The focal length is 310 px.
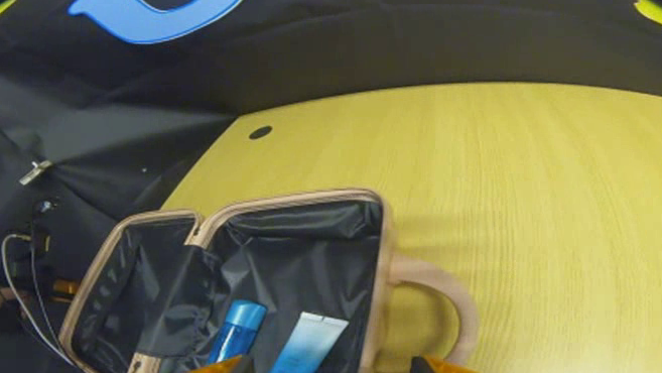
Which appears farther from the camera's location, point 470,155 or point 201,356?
point 470,155

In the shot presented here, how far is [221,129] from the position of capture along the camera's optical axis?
696mm

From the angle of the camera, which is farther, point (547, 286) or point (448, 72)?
point (448, 72)

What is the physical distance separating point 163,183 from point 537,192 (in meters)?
0.796

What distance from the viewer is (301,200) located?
1.055ft

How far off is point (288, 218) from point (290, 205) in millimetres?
18

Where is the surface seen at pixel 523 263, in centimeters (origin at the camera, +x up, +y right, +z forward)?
(-7.2, 19.1, 24.6)

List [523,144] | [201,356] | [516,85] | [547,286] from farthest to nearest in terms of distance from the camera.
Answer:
1. [516,85]
2. [523,144]
3. [201,356]
4. [547,286]

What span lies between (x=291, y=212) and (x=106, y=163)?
559 millimetres

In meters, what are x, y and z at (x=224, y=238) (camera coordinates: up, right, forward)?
(-0.067, -0.131, 0.353)

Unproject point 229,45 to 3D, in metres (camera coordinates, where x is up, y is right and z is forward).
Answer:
(0.358, -0.201, 0.540)

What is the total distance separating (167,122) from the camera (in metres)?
0.609

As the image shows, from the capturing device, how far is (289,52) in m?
0.578

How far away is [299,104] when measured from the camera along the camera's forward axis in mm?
687

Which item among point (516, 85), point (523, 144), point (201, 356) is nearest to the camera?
point (201, 356)

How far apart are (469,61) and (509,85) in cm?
9.5

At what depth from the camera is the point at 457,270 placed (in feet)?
0.886

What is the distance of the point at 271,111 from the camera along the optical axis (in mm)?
718

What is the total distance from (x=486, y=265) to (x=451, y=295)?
6.5 centimetres

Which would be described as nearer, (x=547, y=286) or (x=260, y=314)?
(x=547, y=286)

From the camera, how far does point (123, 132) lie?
557 millimetres

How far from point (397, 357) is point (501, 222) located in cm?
19.4

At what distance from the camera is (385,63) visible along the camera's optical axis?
557 mm
